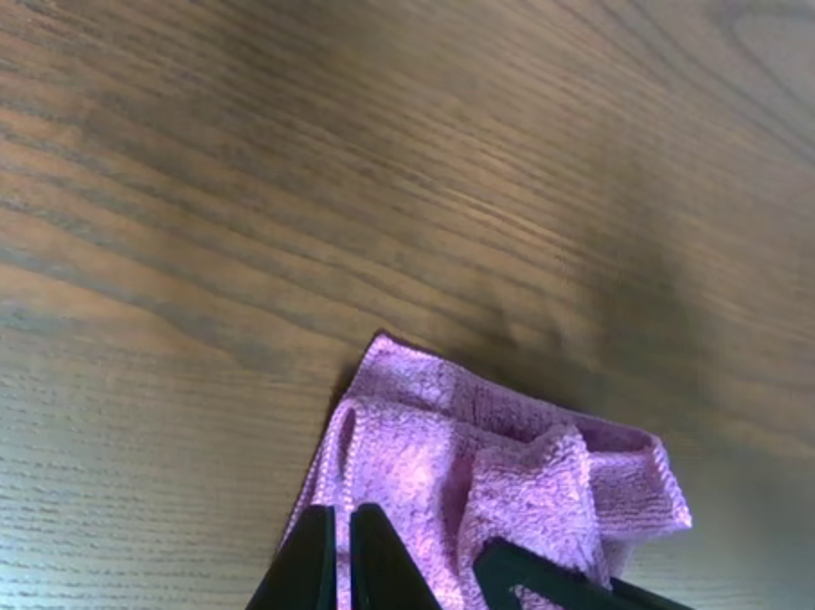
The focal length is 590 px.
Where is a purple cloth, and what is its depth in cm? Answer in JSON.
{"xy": [483, 465], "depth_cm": 21.4}
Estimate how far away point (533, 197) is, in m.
0.277
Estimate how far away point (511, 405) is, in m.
0.268
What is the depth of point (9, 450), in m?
0.191
